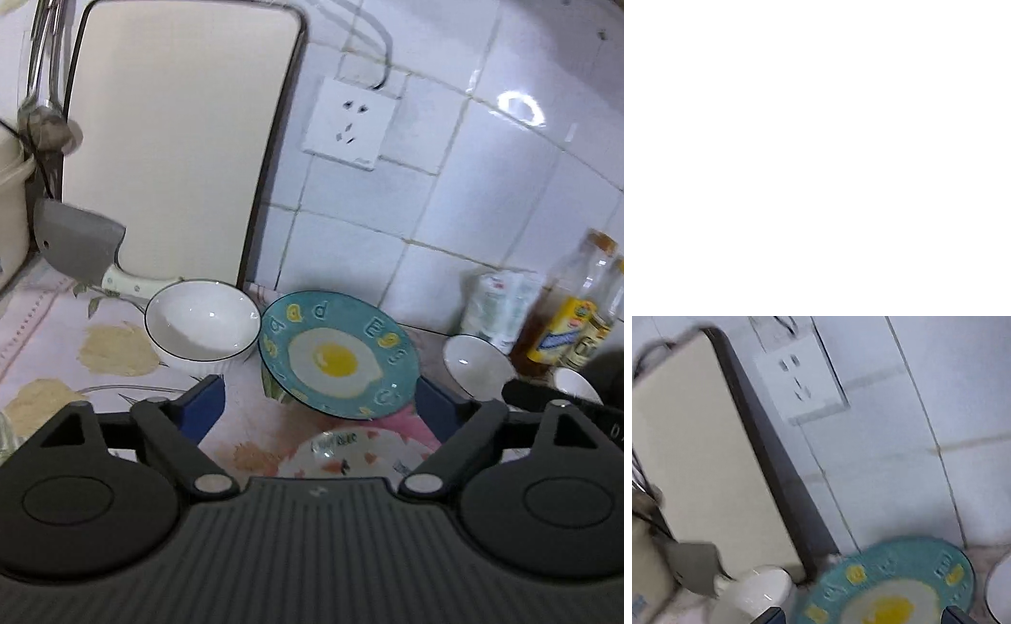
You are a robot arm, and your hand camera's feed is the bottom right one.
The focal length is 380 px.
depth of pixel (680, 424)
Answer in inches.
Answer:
19.9 inches
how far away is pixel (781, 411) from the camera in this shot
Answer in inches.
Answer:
17.6 inches
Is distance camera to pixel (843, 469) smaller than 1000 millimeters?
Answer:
yes
